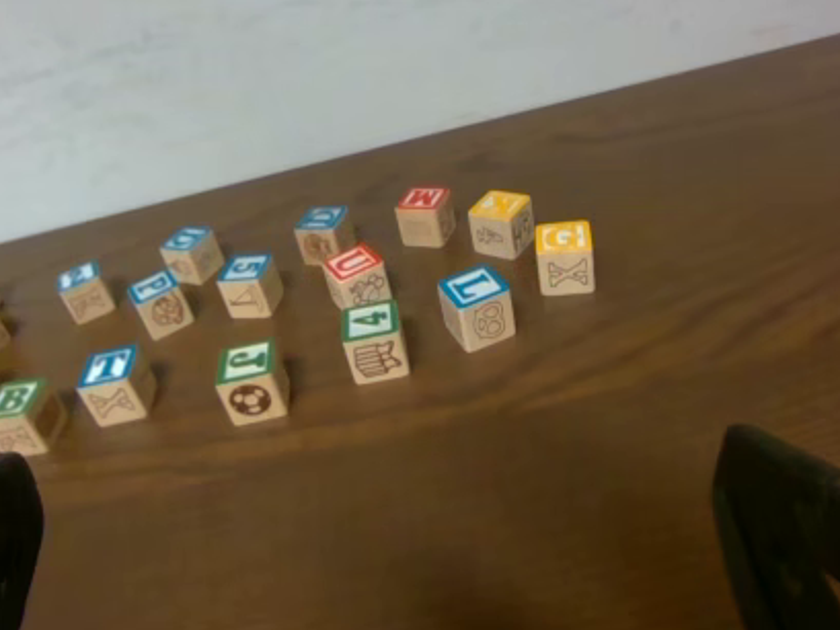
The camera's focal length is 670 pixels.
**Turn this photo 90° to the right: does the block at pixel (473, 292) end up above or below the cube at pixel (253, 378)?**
Below.

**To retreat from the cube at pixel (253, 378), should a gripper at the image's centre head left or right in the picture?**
Right.

